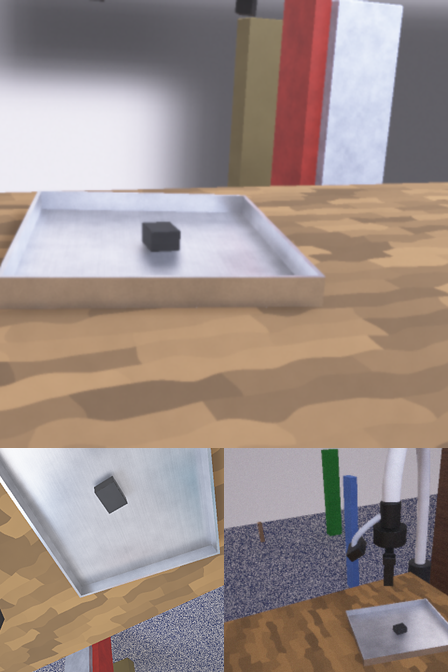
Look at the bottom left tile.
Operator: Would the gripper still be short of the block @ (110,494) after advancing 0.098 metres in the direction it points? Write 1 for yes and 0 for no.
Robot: 1
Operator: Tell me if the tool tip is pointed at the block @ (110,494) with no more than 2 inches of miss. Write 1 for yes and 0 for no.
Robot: 1
